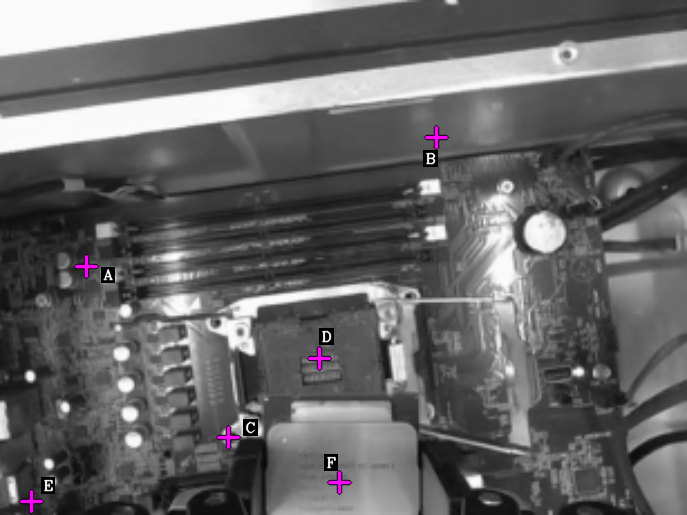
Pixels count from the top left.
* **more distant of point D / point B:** Point D.
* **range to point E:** 9.4 inches.
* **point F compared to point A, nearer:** Point F.
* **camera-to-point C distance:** 9.9 inches.
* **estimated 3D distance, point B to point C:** 6.6 inches.
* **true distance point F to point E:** 7.1 inches.
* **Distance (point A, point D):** 4.8 inches.
